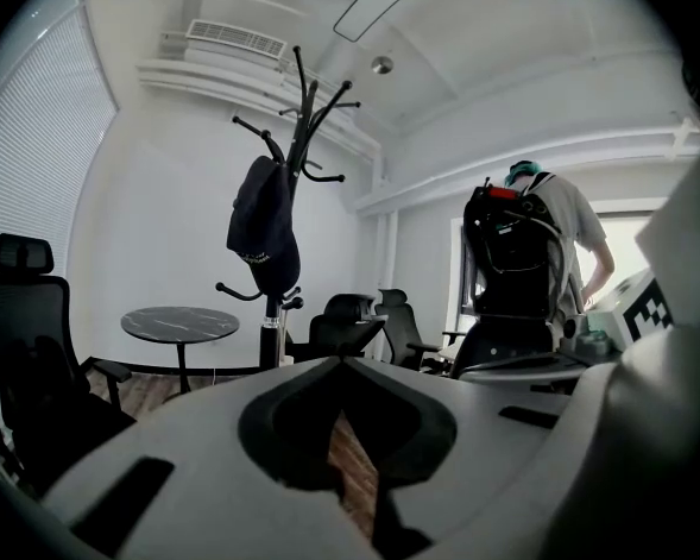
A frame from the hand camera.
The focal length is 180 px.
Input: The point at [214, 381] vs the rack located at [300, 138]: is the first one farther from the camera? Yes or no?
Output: Yes.
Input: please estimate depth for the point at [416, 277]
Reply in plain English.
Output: Roughly 1.89 m.
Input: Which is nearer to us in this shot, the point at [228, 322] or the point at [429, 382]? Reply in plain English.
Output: The point at [429, 382] is closest.
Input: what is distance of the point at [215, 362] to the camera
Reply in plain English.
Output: 1.37 m, roughly.
